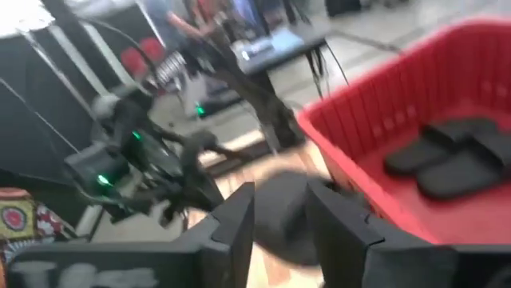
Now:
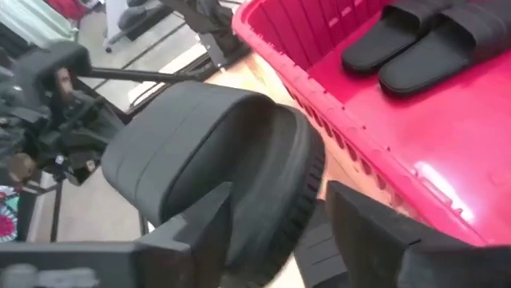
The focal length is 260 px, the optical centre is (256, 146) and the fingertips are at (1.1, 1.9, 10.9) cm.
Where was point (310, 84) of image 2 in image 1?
[362, 174]
